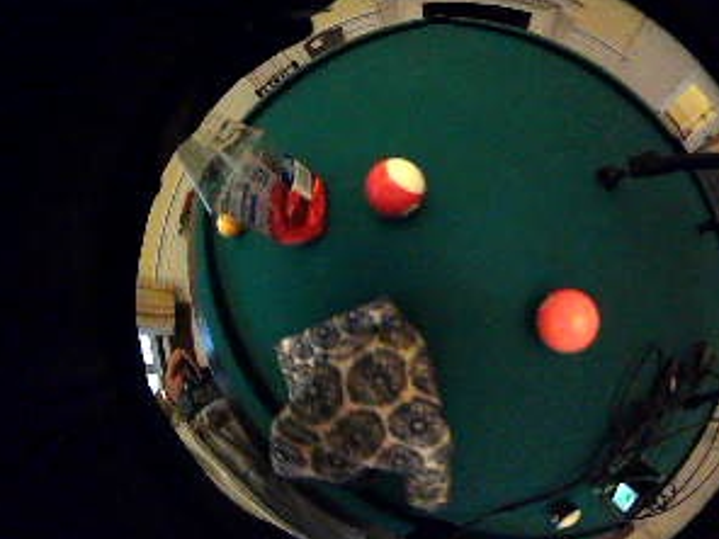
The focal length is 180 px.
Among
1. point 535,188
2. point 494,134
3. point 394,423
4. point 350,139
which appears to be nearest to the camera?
point 394,423

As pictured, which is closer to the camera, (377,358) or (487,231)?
(377,358)

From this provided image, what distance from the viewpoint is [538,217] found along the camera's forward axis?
129 mm

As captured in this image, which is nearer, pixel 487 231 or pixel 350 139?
pixel 487 231

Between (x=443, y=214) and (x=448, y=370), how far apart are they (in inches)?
6.43

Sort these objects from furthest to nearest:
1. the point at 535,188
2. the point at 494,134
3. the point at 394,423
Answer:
1. the point at 494,134
2. the point at 535,188
3. the point at 394,423

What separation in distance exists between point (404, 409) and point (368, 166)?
26.7 centimetres

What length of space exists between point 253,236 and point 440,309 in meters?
0.333

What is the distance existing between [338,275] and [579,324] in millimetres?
242

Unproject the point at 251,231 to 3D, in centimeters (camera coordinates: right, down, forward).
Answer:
(-20.9, -7.0, 33.2)

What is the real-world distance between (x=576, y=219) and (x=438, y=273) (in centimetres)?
18.3

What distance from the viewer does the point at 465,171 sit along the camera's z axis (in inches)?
6.86

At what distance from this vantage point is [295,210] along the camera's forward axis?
7.63 inches

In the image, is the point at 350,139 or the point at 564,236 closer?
the point at 564,236

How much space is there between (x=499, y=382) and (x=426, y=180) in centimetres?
23.7

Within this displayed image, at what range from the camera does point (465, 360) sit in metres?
0.144

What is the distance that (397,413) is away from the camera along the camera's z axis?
9.7cm

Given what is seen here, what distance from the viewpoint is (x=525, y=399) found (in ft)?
0.345

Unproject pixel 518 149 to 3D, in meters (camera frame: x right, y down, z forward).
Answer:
(0.186, -0.162, 0.146)

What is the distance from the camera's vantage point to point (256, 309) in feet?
0.949

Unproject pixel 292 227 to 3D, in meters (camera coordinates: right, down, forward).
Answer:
(-0.076, -0.047, 0.205)

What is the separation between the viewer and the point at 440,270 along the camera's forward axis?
0.558 feet

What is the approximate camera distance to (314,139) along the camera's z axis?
300mm
